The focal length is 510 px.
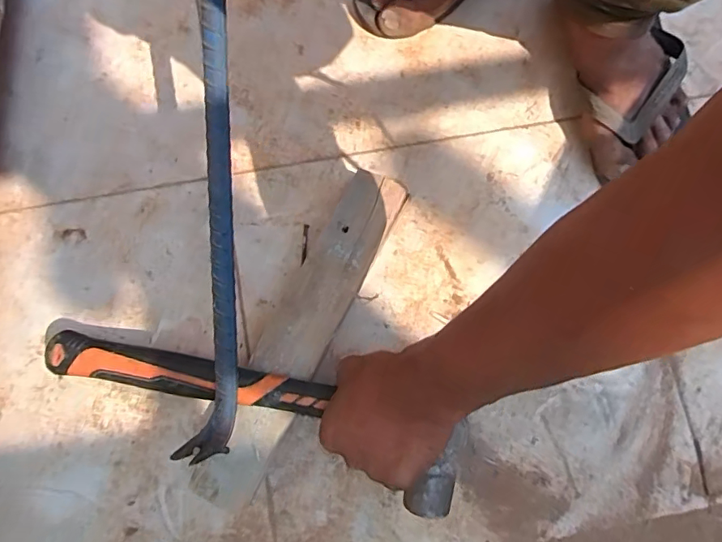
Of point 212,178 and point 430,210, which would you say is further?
point 430,210

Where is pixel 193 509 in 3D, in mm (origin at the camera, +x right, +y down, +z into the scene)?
(-149, 211, 444)

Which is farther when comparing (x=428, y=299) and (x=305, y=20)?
(x=305, y=20)

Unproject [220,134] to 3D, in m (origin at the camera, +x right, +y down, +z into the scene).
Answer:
(-0.106, -0.103, 0.378)

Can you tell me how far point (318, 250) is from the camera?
468 millimetres

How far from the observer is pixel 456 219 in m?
0.522

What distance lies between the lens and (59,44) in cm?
53.3

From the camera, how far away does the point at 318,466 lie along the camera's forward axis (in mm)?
462

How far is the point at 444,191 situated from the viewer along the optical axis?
52.8cm

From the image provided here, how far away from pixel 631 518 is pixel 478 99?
1.427 feet

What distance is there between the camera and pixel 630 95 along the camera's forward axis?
1.659 ft

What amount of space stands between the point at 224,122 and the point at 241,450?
0.265 m

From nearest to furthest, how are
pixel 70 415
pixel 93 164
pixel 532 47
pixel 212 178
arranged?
pixel 212 178 → pixel 70 415 → pixel 93 164 → pixel 532 47

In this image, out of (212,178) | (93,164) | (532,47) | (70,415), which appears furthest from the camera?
(532,47)

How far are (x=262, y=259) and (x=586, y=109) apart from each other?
376 millimetres

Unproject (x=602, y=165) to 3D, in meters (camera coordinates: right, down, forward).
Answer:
(0.247, -0.108, 0.524)

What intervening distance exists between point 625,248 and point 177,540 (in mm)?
431

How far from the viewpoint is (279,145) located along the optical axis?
529 mm

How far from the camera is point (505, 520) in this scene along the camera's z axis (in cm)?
46.2

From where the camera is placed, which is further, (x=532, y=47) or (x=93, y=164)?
(x=532, y=47)

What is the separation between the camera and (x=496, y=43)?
56.6 centimetres

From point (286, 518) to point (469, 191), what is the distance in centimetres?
36.0

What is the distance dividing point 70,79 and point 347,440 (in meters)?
0.473
